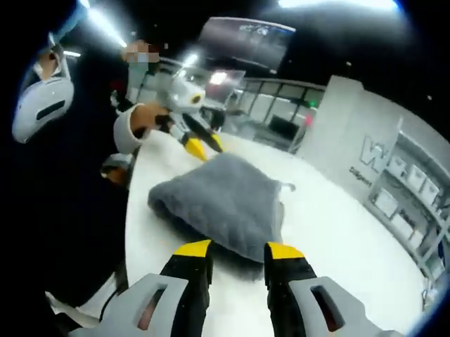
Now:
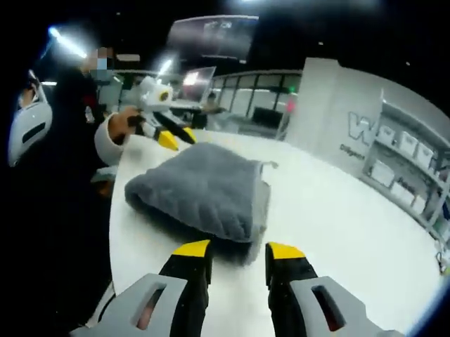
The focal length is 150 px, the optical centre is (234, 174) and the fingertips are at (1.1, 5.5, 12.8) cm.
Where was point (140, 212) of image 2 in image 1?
[163, 218]
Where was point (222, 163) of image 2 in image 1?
[247, 179]
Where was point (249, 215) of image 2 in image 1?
[269, 237]
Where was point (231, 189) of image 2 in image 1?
[253, 208]
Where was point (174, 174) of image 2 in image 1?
[201, 186]
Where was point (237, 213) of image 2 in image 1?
[258, 233]
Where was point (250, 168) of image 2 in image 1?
[271, 188]
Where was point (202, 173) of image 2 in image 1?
[227, 188]
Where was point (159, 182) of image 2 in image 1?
[188, 195]
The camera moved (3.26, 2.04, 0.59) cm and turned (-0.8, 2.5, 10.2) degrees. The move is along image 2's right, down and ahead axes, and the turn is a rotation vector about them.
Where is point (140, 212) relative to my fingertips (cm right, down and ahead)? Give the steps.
Match in image 1: (163, 218)
Lens distortion: too large to triangulate
Depth ≈ 17.1 cm
Right of the camera ≈ -12.8 cm
Down from the camera ≈ 5.2 cm
Offset = (right, down, depth) - fingertips = (-12.8, 5.2, 17.1) - (1.1, 5.5, 12.8) = (-13.9, -0.3, 4.3) cm
Is that point where the fingertips would close? no
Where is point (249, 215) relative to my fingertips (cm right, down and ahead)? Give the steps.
Match in image 1: (269, 237)
Lens distortion: too large to triangulate
Depth ≈ 13.3 cm
Right of the camera ≈ 1.4 cm
Down from the camera ≈ 3.8 cm
Offset = (right, down, depth) - fingertips = (1.4, 3.8, 13.3) - (1.1, 5.5, 12.8) = (0.3, -1.7, 0.5) cm
Is that point where the fingertips would close? maybe
